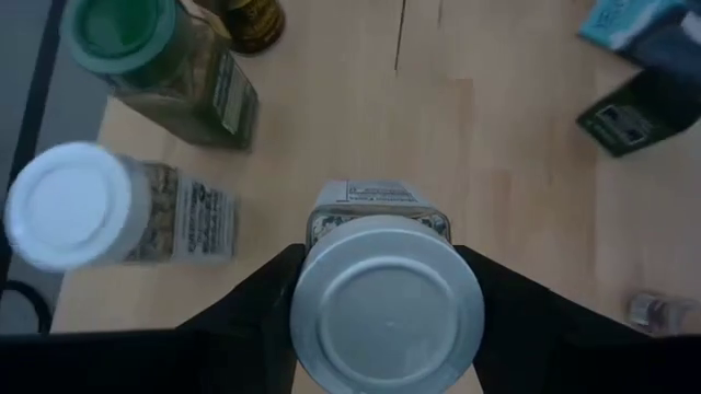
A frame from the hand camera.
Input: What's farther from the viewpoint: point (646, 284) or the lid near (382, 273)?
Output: point (646, 284)
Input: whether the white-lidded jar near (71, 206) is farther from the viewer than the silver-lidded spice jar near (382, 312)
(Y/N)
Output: Y
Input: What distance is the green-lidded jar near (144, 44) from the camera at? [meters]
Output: 0.124 m
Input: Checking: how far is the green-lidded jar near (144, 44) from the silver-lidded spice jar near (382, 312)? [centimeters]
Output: 12.3 cm
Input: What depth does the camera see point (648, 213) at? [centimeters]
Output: 33.8 cm
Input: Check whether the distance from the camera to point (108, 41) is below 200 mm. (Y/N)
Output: Y
